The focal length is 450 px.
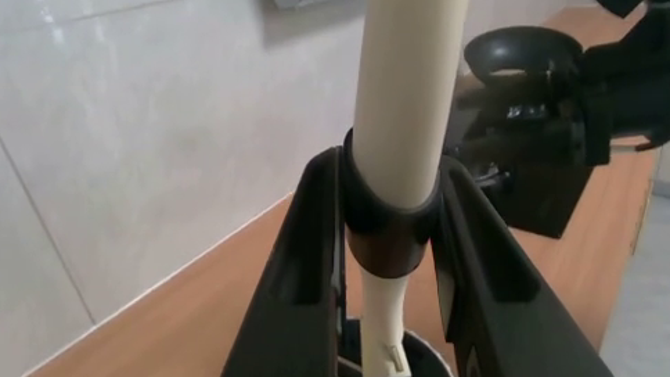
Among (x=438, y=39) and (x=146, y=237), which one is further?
(x=146, y=237)

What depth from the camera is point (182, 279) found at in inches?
29.45

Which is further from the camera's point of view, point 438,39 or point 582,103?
point 582,103

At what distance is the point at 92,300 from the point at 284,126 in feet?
1.53

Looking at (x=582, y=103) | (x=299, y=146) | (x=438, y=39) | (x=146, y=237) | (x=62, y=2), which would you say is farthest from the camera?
(x=299, y=146)

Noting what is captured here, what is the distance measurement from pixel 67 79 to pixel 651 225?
7.224ft

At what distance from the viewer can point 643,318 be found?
1.54 metres

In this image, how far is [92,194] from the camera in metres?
0.64

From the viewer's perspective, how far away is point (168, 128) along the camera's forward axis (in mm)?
717

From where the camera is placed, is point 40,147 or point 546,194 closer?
point 40,147

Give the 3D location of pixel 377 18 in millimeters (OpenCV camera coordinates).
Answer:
(7, -31, 82)

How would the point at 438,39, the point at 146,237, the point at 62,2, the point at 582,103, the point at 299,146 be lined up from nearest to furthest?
the point at 438,39 → the point at 582,103 → the point at 62,2 → the point at 146,237 → the point at 299,146

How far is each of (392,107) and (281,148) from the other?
0.88 meters

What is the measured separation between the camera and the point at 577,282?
2.185 ft

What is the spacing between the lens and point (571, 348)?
0.07 metres

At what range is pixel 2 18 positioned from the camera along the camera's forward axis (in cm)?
51.3

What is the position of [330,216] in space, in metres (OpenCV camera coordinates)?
(-0.001, 0.006, 0.095)

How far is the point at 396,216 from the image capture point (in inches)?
4.02

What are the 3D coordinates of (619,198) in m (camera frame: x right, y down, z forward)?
(0.539, 0.019, 0.841)

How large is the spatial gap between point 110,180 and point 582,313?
68.3 cm

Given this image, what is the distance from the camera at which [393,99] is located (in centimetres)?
8.7

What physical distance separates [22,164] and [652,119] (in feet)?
2.14

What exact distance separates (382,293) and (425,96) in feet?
0.20
